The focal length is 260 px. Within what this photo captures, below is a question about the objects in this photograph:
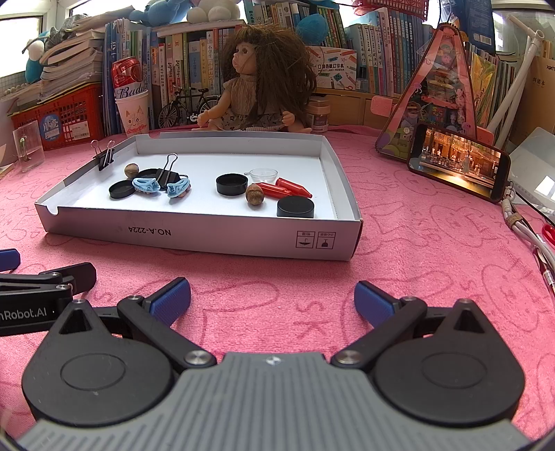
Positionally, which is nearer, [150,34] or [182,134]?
[182,134]

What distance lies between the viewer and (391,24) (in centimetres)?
42.9

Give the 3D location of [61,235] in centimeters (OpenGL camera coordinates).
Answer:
(-21.0, -1.5, -19.1)

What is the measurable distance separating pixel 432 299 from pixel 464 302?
0.09 metres

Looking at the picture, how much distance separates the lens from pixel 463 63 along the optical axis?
0.25 meters

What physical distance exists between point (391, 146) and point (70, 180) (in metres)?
0.46

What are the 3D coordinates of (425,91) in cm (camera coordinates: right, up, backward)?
(23.4, 20.1, -31.5)

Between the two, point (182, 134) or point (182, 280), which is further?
point (182, 134)

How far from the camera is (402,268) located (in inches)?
7.01

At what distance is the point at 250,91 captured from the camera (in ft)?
1.44

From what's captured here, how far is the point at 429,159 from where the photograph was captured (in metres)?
0.33

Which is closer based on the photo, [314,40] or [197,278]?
[197,278]

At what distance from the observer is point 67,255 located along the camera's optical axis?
0.17 metres

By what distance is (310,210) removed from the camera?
0.22m

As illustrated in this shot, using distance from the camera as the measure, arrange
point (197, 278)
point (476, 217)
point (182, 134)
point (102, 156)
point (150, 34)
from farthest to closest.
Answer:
point (150, 34)
point (182, 134)
point (102, 156)
point (476, 217)
point (197, 278)

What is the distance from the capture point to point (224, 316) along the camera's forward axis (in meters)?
0.14

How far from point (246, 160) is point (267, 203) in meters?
0.12

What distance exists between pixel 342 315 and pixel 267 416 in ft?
0.38

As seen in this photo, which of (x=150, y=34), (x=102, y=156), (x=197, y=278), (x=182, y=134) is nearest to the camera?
(x=197, y=278)

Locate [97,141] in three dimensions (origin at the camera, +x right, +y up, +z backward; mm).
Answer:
(-431, 193, -501)

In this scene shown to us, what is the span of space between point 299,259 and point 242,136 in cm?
23.8

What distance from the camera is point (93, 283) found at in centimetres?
14.3

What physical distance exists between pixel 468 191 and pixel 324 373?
0.38m
